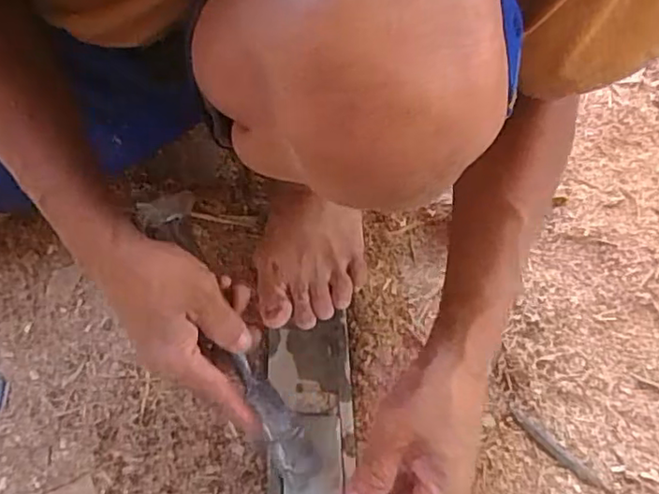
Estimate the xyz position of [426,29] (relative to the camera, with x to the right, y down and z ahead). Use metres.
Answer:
(0.035, -0.078, 0.209)

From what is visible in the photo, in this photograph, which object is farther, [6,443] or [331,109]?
[6,443]

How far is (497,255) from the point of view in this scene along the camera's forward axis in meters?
0.425

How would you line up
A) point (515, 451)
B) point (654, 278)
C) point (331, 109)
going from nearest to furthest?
point (331, 109) < point (515, 451) < point (654, 278)

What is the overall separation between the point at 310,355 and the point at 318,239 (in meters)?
0.109

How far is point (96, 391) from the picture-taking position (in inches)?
23.92

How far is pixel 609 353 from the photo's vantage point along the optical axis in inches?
23.93

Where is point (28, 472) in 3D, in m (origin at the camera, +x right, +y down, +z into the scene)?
(-0.283, 0.210, 0.590)

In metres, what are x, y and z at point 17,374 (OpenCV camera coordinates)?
(-0.315, 0.127, 0.624)

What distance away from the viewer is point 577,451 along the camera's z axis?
57.0 centimetres

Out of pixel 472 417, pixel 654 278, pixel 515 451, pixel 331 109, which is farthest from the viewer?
pixel 654 278

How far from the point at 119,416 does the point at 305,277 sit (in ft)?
0.734

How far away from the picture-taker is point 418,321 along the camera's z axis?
619 mm

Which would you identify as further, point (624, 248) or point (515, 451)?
point (624, 248)

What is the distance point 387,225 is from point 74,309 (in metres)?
0.340

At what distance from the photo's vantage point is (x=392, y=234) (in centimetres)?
65.5

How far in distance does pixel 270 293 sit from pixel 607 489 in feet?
1.146

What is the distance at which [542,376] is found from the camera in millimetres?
593

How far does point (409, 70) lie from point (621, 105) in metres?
0.580

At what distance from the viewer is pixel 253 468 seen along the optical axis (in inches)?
22.58

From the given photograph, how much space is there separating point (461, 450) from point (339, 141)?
0.817 feet

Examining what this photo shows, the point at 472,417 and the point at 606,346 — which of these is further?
the point at 606,346

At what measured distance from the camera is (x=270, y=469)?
54.3 cm
